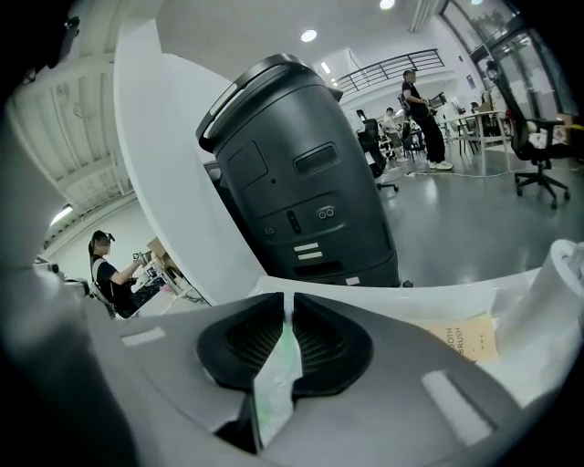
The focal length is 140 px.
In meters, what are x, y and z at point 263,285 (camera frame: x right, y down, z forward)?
(-0.069, 0.136, 0.313)

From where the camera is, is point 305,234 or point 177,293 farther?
point 177,293

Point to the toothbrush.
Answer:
(275, 388)

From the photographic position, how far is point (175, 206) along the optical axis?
1.165 feet

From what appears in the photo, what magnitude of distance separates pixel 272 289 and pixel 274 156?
1.221ft

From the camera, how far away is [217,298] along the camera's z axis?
1.338 feet

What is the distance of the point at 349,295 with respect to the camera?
187 millimetres

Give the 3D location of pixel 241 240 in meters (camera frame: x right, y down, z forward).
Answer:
(-0.206, 0.048, 0.539)

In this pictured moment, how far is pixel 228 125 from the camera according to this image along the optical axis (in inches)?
15.51

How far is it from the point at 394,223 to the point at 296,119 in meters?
1.374

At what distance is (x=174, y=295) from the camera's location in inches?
22.56

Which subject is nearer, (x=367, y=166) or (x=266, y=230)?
(x=367, y=166)

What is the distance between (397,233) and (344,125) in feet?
3.767

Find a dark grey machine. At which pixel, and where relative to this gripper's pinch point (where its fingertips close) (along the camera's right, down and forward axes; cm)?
[301, 183], offset (3.5, -18.9, 30.1)

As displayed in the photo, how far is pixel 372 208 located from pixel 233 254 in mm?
515

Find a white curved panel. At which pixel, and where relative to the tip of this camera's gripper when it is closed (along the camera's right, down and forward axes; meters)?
(174, 183), offset (-0.375, -0.198, 0.251)

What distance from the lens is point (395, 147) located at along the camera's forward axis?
127.28 inches

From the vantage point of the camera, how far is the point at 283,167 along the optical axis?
1.318 feet

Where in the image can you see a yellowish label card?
(465, 338)

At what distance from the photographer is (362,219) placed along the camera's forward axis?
1.334 ft

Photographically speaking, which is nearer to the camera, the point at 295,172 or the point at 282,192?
the point at 295,172
